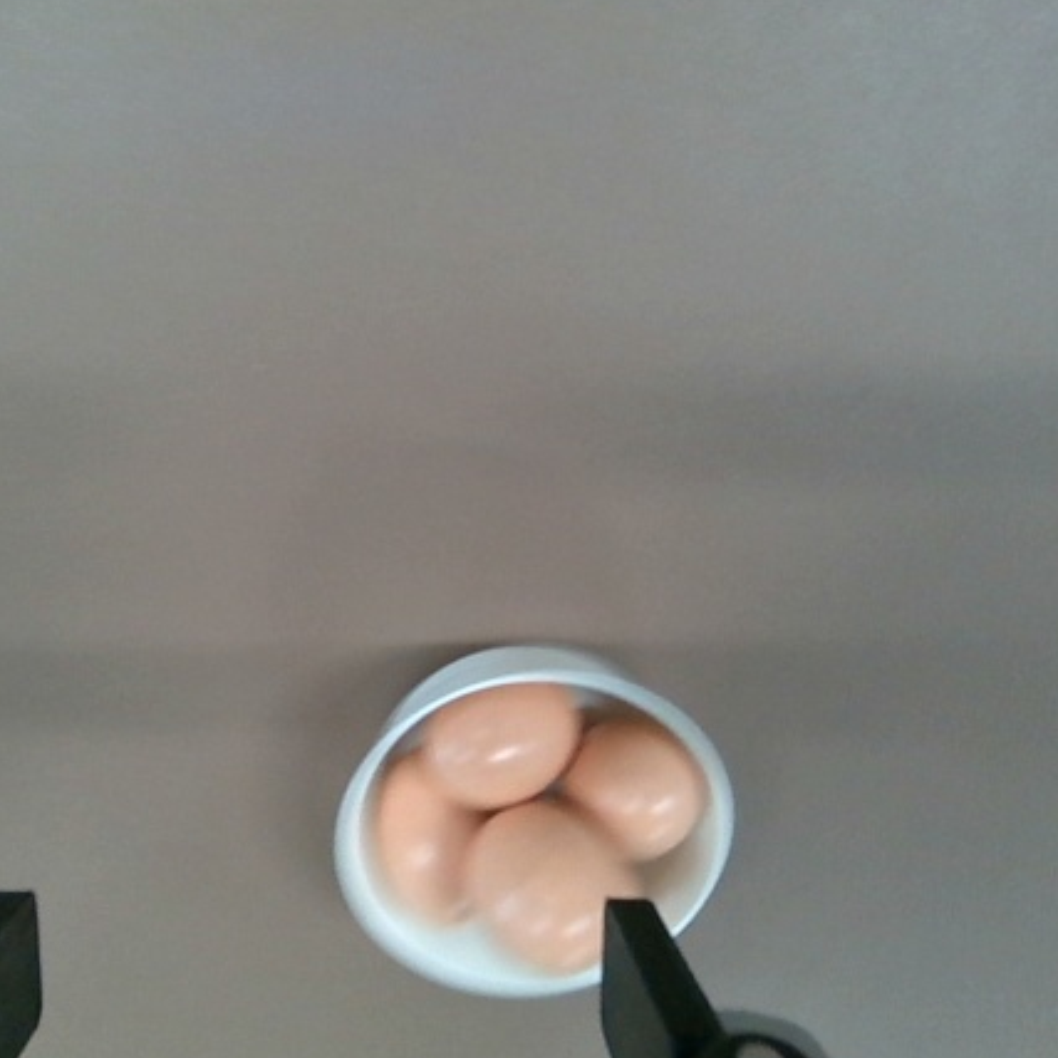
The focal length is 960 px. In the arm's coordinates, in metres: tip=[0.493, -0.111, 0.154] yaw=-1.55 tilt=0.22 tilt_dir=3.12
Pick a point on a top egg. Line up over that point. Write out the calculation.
Top egg: pixel (499, 744)
Where the gripper would land: (358, 594)
Offset right in the picture ≈ 0.041 m
Offset up in the picture ≈ -0.031 m
Picture right, in the arm's axes = (cos(yaw), sin(yaw)) = (cos(-1.55), sin(-1.55)) = (0.021, -1.000)
Picture up, in the arm's axes = (-sin(yaw), cos(yaw)) = (1.000, 0.021)
Move = offset right * picture right + offset up * picture up = 0.041 * (0.021, -1.000) + (-0.031) * (1.000, 0.021) = (-0.030, -0.042) m
New position = tip + move = (0.493, -0.111) + (-0.030, -0.042) = (0.463, -0.153) m
Length of the move = sqrt((-0.030)^2 + (-0.042)^2) = 0.052 m
Lined up before the move (within 0.02 m)? 0.052 >= 0.02, so no
